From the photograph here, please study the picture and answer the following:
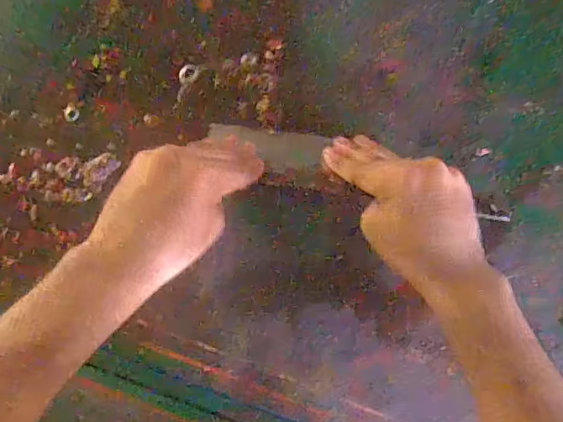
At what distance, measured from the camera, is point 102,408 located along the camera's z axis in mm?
387

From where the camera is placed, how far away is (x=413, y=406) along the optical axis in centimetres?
39.9

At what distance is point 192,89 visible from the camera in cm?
43.7

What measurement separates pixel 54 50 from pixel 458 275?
414 millimetres

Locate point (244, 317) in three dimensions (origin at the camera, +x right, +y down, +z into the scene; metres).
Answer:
(-0.032, 0.093, 0.411)

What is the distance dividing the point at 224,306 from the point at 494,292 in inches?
8.58

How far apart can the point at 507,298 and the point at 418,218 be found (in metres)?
0.087

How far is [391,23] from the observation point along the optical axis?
1.493 ft

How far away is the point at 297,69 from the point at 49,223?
0.872 ft

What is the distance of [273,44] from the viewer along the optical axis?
0.448 m

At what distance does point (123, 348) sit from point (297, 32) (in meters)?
0.330

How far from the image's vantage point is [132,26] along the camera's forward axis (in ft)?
1.486

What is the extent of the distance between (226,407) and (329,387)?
9.1 centimetres

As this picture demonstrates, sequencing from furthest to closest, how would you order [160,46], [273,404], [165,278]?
1. [160,46]
2. [273,404]
3. [165,278]

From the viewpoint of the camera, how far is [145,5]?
1.500 ft

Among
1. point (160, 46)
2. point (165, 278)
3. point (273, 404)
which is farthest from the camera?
point (160, 46)

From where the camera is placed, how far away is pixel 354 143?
0.420 m

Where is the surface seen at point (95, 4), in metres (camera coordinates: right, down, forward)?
(-0.182, -0.202, 0.457)

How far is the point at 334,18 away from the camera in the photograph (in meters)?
0.451

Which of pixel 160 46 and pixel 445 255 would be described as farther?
pixel 160 46

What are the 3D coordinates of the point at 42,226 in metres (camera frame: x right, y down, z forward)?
(-0.210, 0.014, 0.411)

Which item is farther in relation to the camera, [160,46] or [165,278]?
[160,46]

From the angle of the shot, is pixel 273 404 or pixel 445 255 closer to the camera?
pixel 445 255
